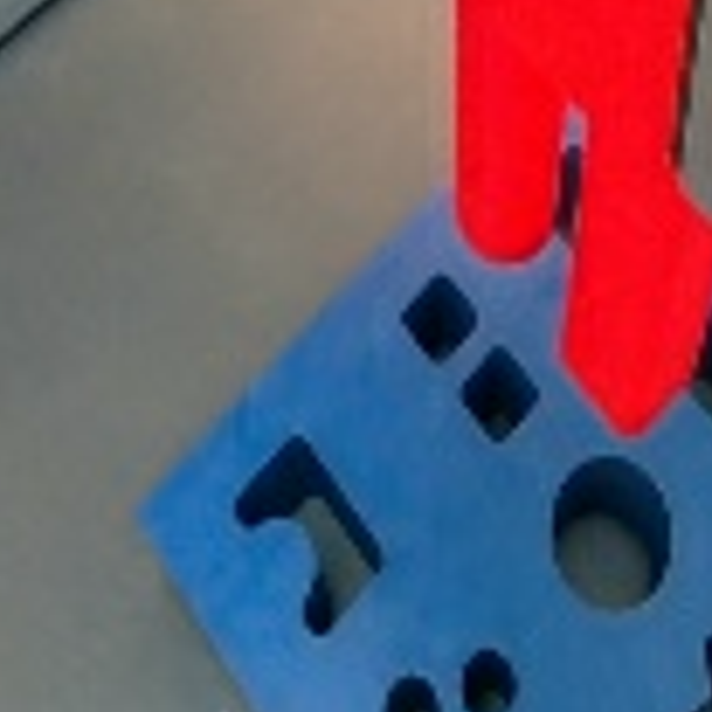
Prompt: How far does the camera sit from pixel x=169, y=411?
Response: Around 47.0cm

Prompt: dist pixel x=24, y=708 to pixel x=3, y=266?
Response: Around 14.6cm

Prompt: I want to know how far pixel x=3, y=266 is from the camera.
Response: Around 50.1cm

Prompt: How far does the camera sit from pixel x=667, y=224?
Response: Around 14.5cm

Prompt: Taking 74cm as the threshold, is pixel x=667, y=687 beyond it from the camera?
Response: Nope

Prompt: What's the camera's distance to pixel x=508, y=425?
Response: Around 44.2cm

